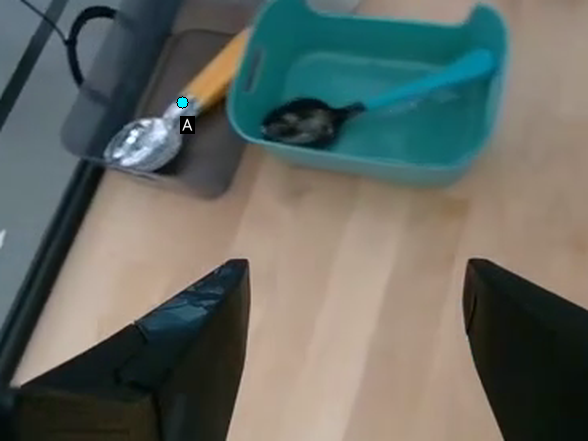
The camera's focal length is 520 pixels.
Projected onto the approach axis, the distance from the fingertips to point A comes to 41 cm.
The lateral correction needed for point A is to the left.
